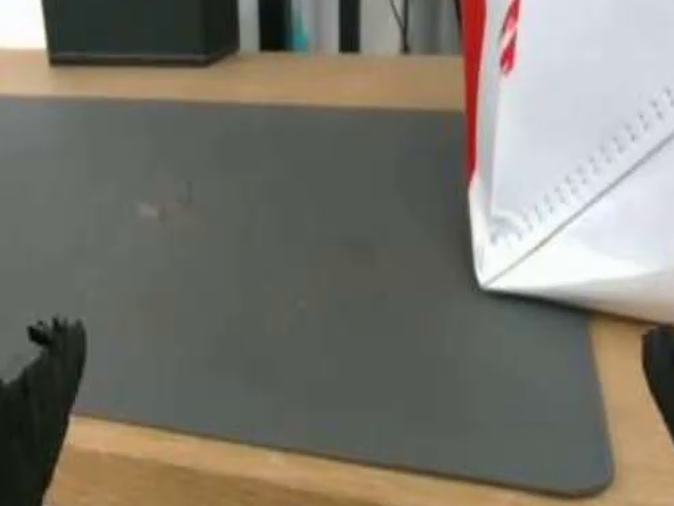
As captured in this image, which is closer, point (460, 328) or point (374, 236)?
point (460, 328)

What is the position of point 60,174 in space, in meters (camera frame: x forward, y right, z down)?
(0.439, -0.181, -0.038)

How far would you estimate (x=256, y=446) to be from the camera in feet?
0.668

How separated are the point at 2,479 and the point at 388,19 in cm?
192.3

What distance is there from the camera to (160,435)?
0.210 meters

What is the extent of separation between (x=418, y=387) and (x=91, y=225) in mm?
217

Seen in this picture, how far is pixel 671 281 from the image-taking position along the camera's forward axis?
23.7 centimetres

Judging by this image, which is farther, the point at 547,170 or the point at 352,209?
the point at 352,209

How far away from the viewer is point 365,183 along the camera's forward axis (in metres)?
0.405

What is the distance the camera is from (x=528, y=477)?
0.185 meters

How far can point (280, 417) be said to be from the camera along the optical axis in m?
0.214

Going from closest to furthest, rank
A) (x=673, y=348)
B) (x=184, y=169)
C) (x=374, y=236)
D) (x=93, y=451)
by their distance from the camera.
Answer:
(x=673, y=348), (x=93, y=451), (x=374, y=236), (x=184, y=169)

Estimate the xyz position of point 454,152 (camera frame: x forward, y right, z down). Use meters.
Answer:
(0.453, 0.078, -0.048)

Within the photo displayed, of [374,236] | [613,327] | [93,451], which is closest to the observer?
[93,451]

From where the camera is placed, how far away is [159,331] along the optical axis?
0.870 ft

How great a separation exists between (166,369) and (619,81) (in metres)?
0.176

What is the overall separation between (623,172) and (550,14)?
50 mm

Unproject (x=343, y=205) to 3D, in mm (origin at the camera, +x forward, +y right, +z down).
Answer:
(380, 4, -19)

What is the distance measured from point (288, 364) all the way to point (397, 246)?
103mm

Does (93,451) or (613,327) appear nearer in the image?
(93,451)

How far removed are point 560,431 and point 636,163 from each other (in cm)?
8.0

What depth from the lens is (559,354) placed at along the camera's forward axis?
240 mm

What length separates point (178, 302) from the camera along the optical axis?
0.286 metres
